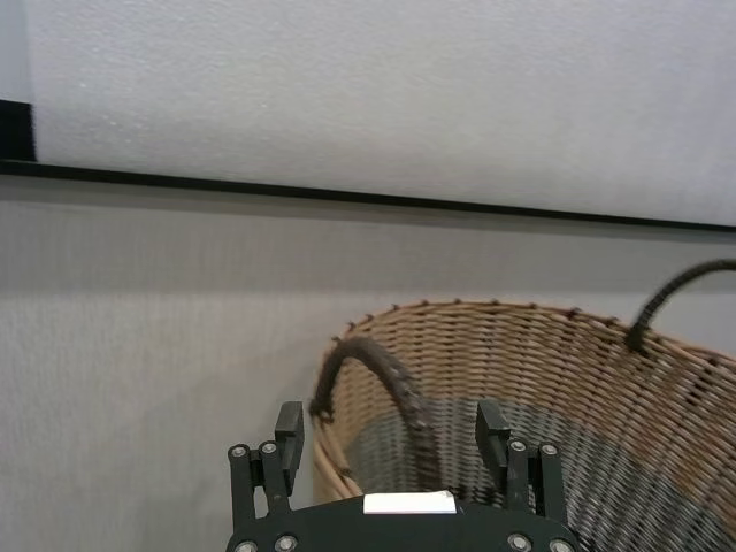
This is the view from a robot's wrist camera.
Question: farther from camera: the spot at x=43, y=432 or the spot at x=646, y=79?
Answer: The spot at x=646, y=79.

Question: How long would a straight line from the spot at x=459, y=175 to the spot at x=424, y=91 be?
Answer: Around 10.6 cm.

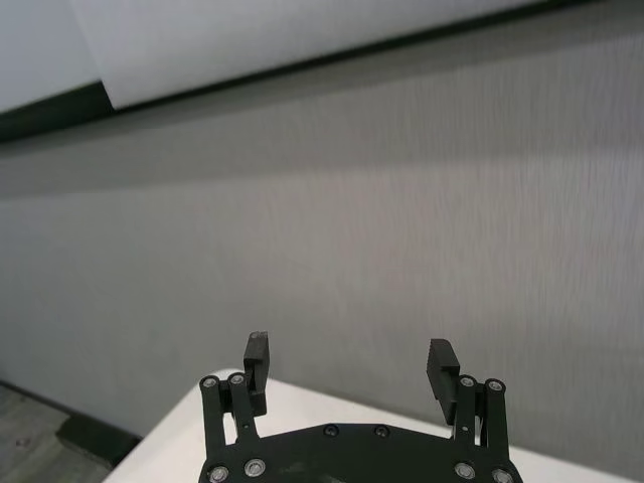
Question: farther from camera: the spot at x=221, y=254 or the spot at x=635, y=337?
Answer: The spot at x=221, y=254.

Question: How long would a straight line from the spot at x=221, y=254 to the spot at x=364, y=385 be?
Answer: Around 32.2 cm.

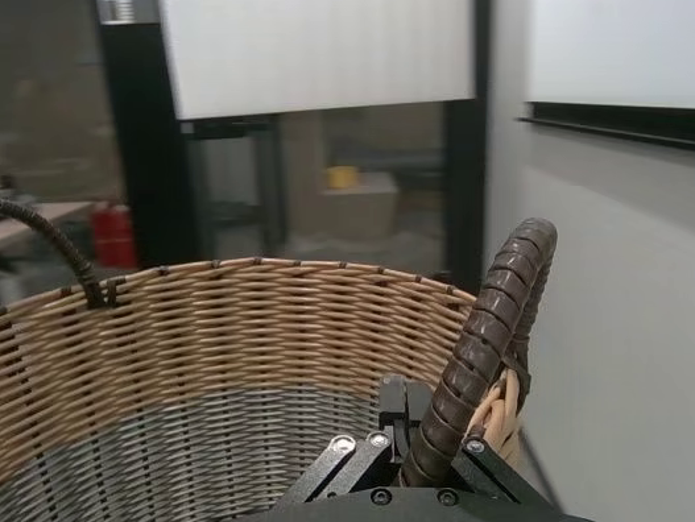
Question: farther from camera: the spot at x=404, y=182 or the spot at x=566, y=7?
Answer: The spot at x=404, y=182.

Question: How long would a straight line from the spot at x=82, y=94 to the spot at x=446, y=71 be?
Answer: Around 274.8 cm.

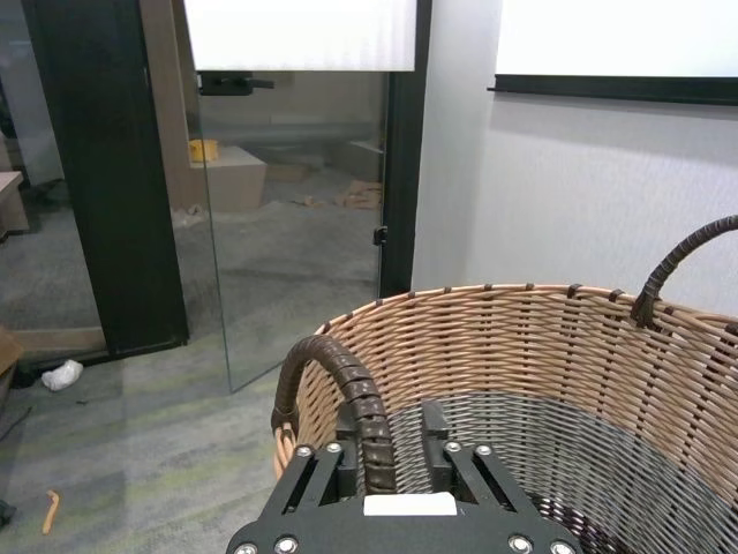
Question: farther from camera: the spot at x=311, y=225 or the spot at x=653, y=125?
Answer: The spot at x=311, y=225.

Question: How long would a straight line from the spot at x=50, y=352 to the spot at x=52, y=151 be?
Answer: Around 71.5 cm.

